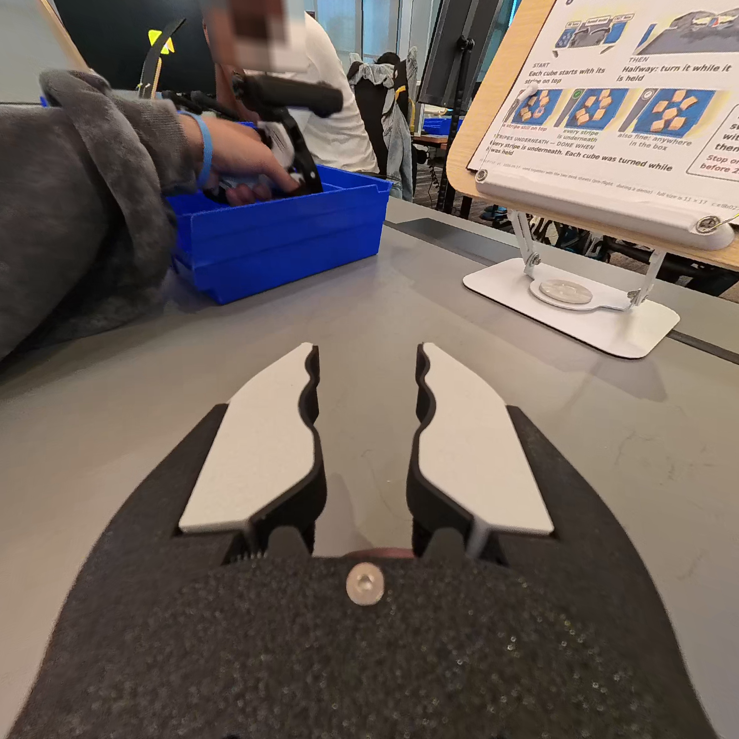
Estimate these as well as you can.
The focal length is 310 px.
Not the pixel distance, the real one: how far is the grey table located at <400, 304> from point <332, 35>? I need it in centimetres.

Approx. 613.7 cm

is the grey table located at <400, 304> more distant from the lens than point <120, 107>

Yes

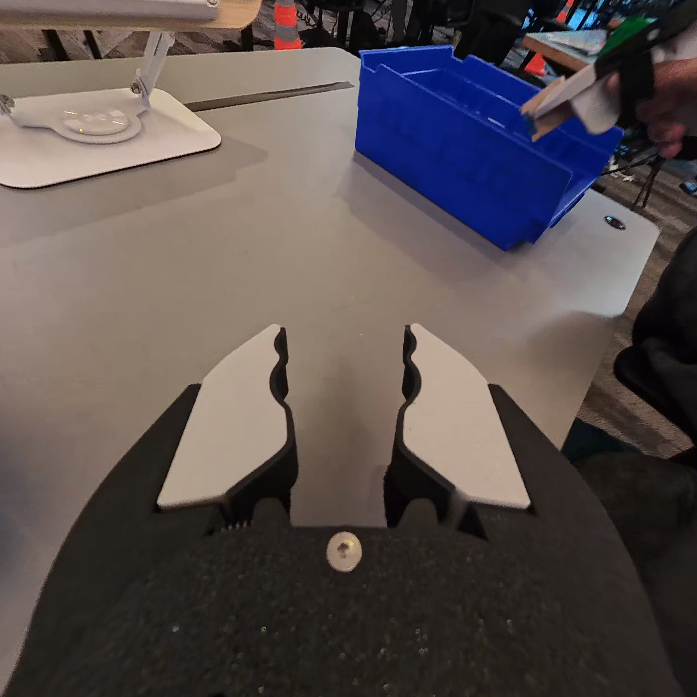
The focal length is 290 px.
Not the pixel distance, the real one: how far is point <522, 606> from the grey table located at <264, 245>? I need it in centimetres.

Approx. 30.4 cm

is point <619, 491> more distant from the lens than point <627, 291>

No

